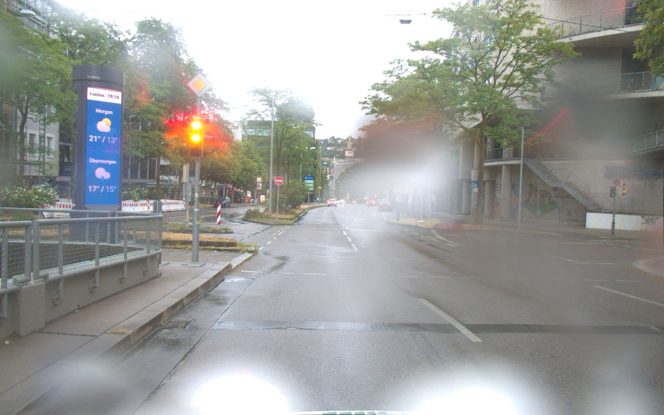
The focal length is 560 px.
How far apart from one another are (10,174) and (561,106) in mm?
42410

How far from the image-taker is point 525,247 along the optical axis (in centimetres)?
2267

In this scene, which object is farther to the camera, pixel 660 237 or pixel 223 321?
pixel 660 237

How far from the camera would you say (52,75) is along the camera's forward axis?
29.9m

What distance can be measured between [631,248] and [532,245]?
13.2ft

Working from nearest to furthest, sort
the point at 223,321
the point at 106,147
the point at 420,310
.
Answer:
1. the point at 223,321
2. the point at 420,310
3. the point at 106,147

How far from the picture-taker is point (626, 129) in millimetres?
45376

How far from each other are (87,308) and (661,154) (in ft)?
123

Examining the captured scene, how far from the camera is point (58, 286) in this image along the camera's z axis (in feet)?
20.8

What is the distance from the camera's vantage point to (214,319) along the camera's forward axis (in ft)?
24.6

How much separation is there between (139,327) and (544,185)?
137ft

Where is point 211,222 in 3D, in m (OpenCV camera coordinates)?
(-6.23, 0.88, 27.52)

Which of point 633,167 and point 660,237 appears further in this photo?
point 633,167

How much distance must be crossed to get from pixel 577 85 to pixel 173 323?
41.5 meters

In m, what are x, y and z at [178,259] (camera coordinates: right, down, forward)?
(-3.93, 1.31, 13.80)

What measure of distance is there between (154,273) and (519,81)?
3321cm

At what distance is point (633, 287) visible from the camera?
11.2 m

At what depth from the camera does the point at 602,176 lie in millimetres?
39848

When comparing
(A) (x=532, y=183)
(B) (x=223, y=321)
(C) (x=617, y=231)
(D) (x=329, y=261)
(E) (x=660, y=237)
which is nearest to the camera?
(B) (x=223, y=321)

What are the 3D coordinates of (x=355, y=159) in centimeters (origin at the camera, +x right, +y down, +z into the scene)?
(138, -322, 4208)

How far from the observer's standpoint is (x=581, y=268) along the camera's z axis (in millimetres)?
14759

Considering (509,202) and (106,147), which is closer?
(106,147)

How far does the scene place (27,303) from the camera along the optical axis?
5677mm
